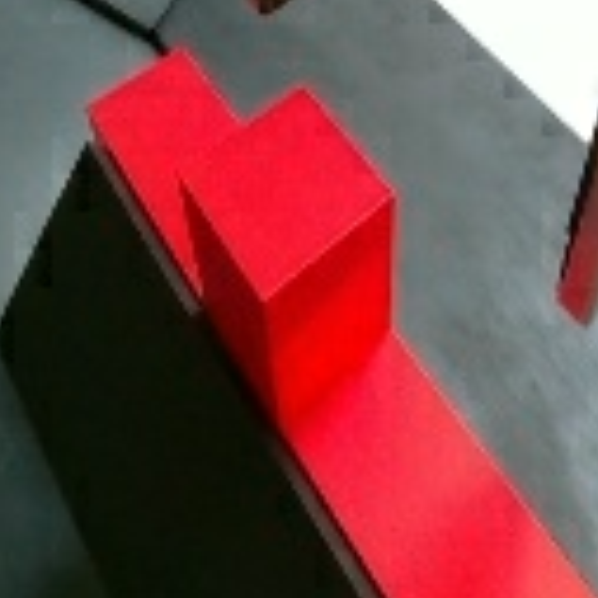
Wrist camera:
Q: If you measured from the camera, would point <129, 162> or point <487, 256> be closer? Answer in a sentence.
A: Point <129, 162> is in front.
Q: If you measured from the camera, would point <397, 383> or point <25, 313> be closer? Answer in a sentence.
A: Point <397, 383> is in front.
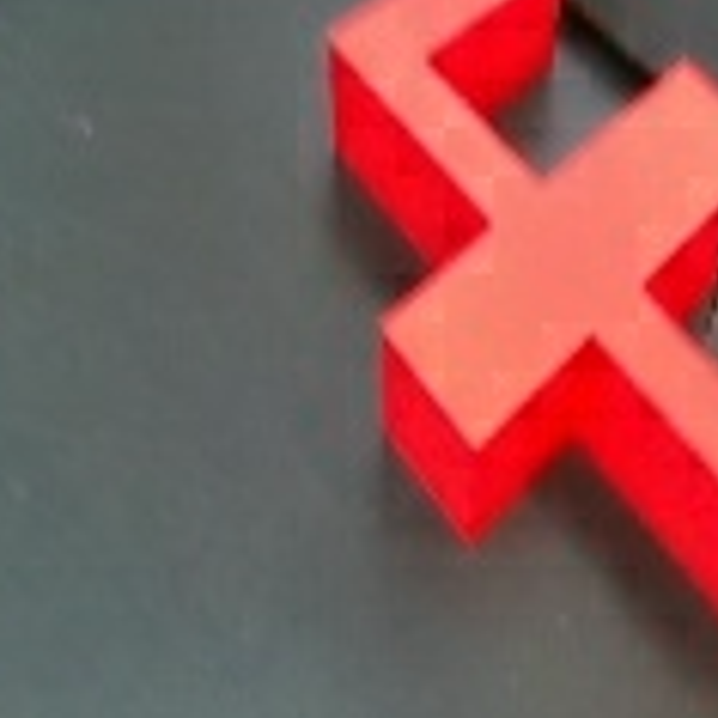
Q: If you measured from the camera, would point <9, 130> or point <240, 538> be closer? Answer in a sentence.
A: Point <240, 538> is in front.
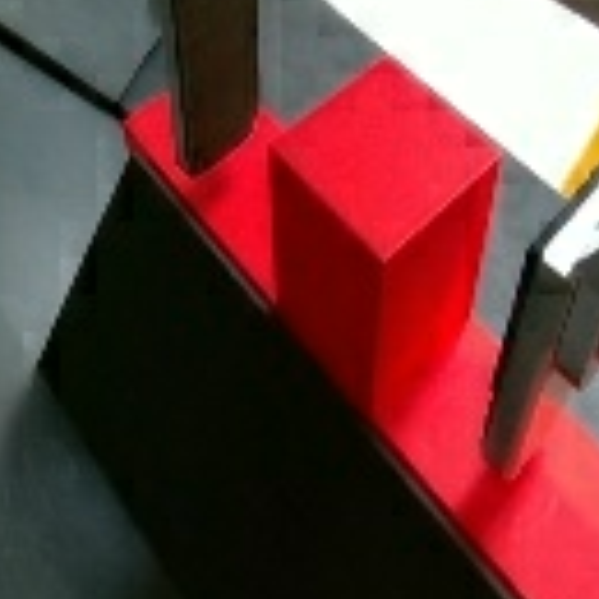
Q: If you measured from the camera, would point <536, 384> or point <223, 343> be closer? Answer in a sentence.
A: Point <536, 384> is in front.
